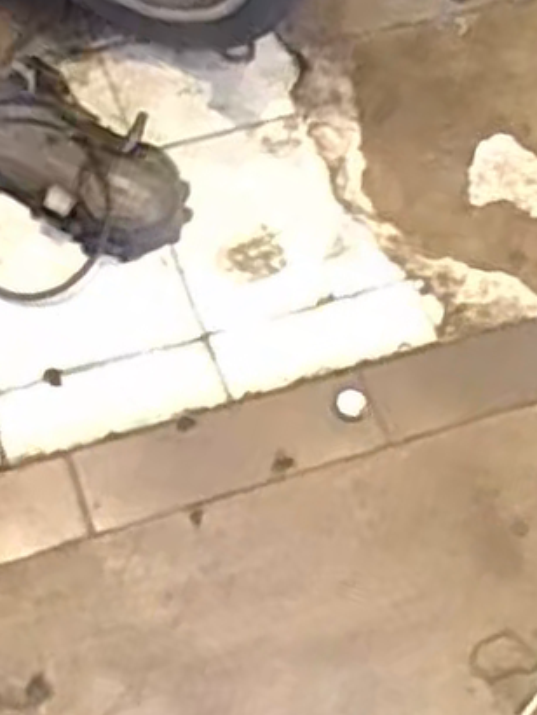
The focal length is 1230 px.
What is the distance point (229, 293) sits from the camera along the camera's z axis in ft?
5.80

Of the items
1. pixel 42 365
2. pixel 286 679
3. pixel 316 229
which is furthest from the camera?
pixel 316 229

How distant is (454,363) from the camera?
69.17 inches

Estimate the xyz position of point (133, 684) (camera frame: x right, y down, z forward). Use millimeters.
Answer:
(-165, 394, 1502)

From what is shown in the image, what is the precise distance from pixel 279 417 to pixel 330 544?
0.18 metres

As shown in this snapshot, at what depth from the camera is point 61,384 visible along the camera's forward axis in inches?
66.11

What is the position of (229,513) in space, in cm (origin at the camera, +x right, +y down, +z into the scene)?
(-5.2, 20.0, 160.4)

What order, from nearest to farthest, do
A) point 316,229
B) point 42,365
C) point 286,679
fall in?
point 286,679
point 42,365
point 316,229

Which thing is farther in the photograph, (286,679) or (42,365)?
(42,365)

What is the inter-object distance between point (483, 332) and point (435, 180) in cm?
27.5

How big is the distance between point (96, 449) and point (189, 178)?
18.61 inches

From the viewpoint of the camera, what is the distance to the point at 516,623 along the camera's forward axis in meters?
1.60

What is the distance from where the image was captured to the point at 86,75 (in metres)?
1.95

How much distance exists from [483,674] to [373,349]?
456mm

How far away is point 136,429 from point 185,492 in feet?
0.38

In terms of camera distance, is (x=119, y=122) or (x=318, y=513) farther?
(x=119, y=122)

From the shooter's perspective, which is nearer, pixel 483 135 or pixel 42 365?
pixel 42 365

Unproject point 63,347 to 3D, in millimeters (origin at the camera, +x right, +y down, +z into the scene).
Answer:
(-288, -14, 1711)

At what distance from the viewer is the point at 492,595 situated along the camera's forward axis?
1.61 meters

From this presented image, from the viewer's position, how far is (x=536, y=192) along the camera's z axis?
75.94 inches

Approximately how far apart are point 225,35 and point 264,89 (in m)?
0.10

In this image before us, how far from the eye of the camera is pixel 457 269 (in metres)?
1.84

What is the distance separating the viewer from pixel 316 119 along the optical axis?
6.392 ft
